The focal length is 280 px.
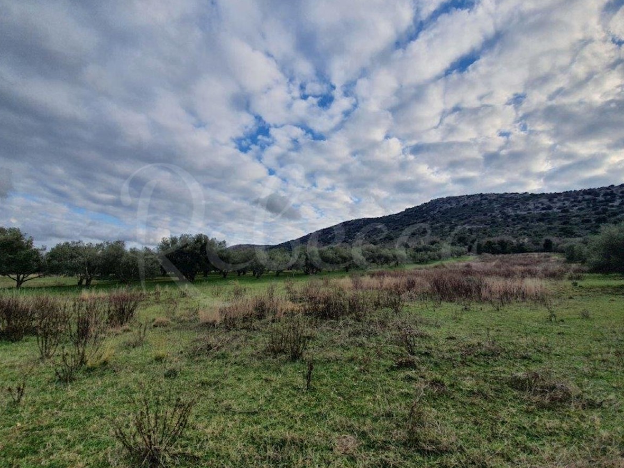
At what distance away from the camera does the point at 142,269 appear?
2642cm

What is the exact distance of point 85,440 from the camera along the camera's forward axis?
308cm

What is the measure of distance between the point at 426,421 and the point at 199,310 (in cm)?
858

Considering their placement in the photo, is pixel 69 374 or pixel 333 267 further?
pixel 333 267

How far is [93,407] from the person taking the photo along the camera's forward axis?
3.77m

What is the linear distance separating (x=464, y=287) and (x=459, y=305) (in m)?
2.64

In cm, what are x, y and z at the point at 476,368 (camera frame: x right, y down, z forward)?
(287, 236, 493)

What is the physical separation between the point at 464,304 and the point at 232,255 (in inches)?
1077

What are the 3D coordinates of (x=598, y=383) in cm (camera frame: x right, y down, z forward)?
(436, 229, 431)

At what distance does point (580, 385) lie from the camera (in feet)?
14.0

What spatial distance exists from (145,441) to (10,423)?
216cm

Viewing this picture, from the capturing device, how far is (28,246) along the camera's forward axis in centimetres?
2335

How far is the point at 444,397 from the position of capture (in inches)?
155

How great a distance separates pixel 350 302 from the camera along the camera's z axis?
31.2ft

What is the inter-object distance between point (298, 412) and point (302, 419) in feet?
0.56

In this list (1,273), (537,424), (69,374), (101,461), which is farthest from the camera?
(1,273)

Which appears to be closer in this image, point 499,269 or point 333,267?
point 499,269

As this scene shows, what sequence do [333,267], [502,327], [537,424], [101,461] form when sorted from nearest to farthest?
1. [101,461]
2. [537,424]
3. [502,327]
4. [333,267]

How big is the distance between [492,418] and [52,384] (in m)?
6.42

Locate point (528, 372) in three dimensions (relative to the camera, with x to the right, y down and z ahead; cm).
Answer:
(343, 220, 447)

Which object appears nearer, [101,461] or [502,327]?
[101,461]

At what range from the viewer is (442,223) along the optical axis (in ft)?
241

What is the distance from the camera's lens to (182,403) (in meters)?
3.73
